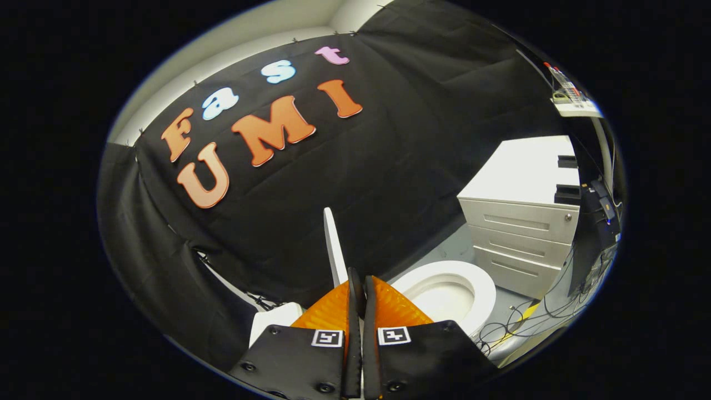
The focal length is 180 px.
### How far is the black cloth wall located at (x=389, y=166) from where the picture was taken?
1.068 metres

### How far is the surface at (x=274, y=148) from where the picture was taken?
0.836 metres

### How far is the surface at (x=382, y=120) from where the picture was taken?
1.001 metres

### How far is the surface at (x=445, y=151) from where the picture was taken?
1.163 metres

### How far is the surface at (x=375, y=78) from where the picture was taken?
0.931 metres

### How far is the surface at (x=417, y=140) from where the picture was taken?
1.089 metres

